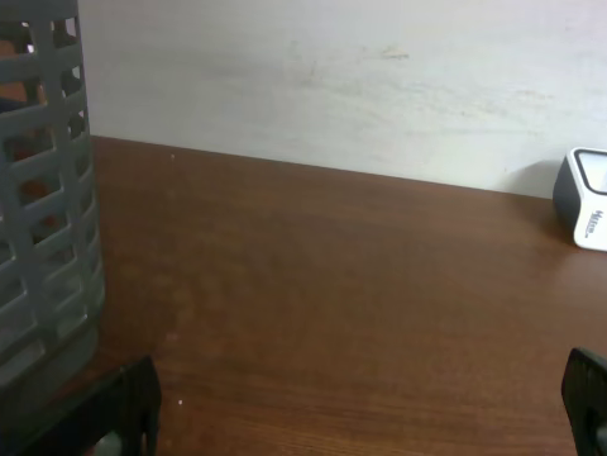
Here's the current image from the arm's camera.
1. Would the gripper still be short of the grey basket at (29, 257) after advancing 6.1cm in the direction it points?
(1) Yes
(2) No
1
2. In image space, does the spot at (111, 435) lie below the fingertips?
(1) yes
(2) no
1
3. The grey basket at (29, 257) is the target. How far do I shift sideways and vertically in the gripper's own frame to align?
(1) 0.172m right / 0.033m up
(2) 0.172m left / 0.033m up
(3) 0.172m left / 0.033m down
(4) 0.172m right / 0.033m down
3
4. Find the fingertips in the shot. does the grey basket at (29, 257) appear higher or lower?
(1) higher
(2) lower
1
